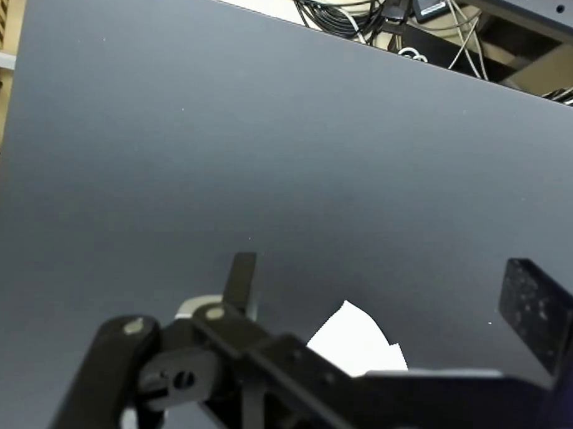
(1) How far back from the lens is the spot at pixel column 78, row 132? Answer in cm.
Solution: 52.6 cm
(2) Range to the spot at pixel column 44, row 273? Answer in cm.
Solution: 56.7 cm
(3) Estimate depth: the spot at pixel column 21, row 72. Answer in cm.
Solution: 53.3 cm
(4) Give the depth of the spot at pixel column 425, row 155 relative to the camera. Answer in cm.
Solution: 43.9 cm
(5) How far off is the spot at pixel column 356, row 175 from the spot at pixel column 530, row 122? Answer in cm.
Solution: 16.5 cm
